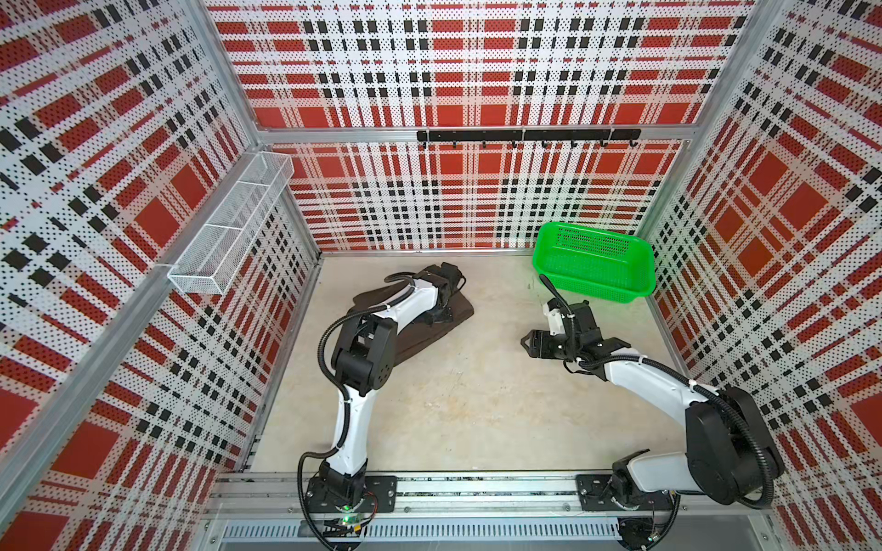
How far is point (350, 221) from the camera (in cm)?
119.6
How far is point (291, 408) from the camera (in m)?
0.895
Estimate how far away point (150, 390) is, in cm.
61.6
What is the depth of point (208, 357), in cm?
76.2
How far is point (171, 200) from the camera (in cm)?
66.7
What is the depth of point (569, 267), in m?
1.187
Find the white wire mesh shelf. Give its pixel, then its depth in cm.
(210, 263), 70.2 cm
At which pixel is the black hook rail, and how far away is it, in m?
(483, 136), 0.908 m
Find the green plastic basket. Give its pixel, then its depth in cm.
(609, 264), 119.5 cm
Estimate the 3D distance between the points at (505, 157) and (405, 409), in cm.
77.2
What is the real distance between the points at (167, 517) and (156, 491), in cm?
6.5
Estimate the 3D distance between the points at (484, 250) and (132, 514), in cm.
110.5
